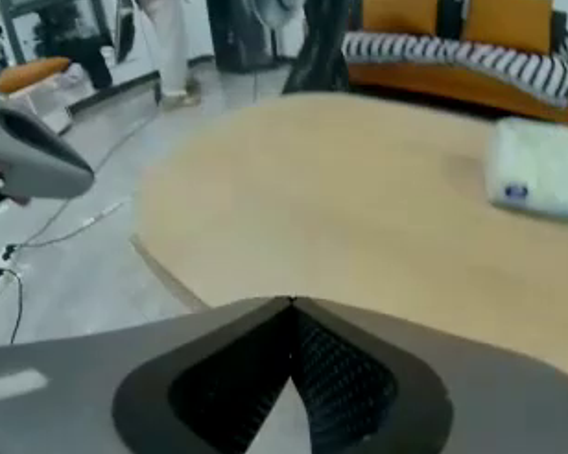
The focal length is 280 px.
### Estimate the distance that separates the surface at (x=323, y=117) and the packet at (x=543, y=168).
around 14.1 in

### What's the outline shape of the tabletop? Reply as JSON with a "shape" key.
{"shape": "rounded"}

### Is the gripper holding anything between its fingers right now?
No, it's empty.

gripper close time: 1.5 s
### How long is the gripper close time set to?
The gripper close time is 1.5 s.

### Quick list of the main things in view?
gripper fingers, wooden table, pale packet, orange sofa, striped cloth, cables, person's legs

